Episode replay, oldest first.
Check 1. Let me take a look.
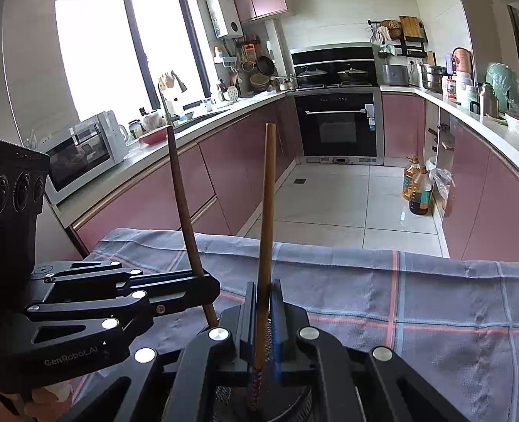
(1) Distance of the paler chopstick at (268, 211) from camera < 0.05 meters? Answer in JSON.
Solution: {"result": false}
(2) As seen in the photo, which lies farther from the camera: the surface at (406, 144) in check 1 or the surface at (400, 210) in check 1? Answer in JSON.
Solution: {"result": "surface at (406, 144) in check 1"}
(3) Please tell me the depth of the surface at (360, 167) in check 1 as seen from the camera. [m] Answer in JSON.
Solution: {"result_m": 2.16}
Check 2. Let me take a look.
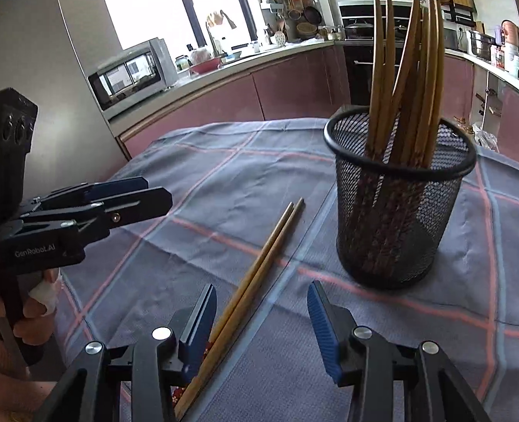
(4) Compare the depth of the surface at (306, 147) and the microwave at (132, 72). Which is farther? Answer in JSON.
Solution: {"result": "microwave at (132, 72)"}
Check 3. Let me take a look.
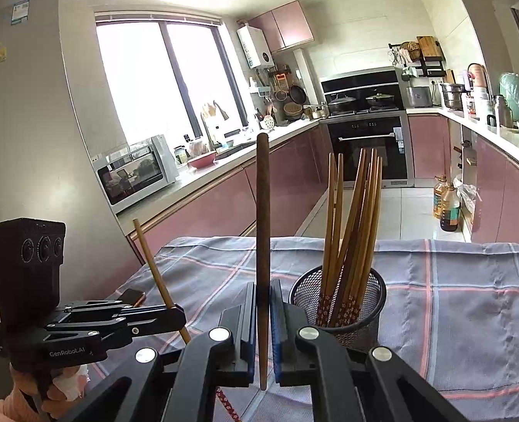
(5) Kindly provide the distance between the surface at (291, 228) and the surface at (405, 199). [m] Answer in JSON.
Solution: {"result_m": 1.15}
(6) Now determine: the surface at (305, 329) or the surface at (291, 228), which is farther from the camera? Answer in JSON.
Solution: {"result": "surface at (291, 228)"}
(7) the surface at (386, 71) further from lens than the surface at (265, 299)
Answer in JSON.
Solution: {"result": true}
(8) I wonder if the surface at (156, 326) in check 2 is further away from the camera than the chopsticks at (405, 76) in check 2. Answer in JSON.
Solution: {"result": true}
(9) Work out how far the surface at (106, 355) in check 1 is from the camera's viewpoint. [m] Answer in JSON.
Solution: {"result_m": 0.07}
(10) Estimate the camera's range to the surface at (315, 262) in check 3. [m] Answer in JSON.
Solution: {"result_m": 0.38}
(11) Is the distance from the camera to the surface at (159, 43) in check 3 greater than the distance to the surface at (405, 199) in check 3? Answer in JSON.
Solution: {"result": false}
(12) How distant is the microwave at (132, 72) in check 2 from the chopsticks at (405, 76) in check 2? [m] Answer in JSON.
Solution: {"result_m": 0.96}
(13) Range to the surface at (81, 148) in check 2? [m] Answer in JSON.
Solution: {"result_m": 0.46}
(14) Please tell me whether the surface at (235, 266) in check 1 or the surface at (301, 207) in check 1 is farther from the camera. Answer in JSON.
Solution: {"result": "surface at (301, 207) in check 1"}
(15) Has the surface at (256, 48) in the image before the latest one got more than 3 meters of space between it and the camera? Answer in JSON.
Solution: {"result": false}
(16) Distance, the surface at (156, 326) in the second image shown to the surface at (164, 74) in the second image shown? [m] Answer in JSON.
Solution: {"result_m": 0.98}
